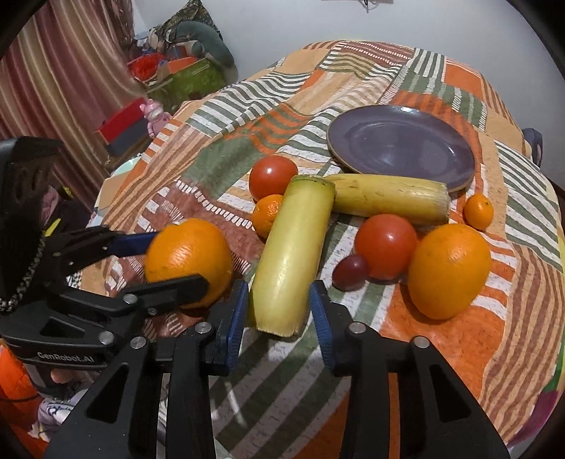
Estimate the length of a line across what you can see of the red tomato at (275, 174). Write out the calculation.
Real span ≈ 4.6 cm
Edge pixels: (249, 182), (297, 169)
Span in pixels = √((297 - 249)² + (182 - 169)²) = 50 px
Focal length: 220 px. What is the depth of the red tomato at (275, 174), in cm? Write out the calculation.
Distance = focal length × real span / span in pixels = 220 × 4.6 / 50 = 20.2 cm
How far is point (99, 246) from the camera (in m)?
0.128
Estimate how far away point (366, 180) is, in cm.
15.3
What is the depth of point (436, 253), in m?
0.097
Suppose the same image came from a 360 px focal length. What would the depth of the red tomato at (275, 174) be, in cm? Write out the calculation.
Distance = focal length × real span / span in pixels = 360 × 4.6 / 50 = 33.1 cm
